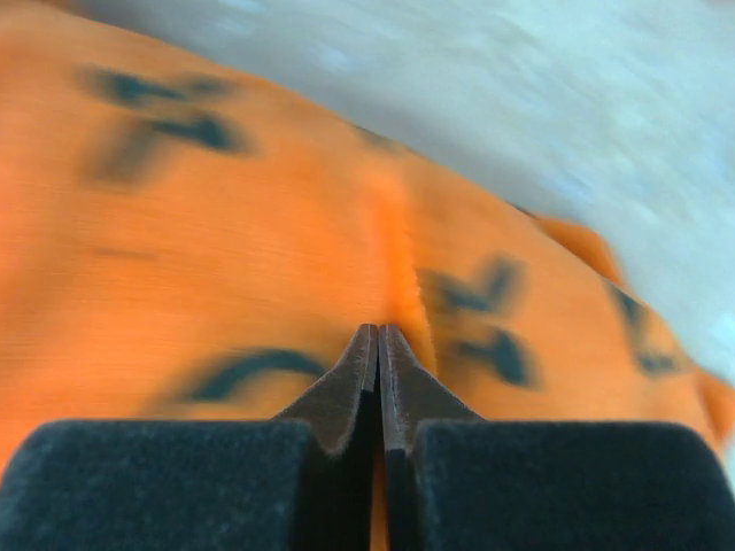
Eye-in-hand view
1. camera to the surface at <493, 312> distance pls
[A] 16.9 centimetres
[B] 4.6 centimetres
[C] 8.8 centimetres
A
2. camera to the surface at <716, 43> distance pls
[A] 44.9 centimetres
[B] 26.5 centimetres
B
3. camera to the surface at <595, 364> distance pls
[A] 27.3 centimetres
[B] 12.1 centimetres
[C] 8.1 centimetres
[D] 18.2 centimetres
D
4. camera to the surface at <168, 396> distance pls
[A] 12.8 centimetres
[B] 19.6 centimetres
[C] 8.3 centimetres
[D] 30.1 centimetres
A
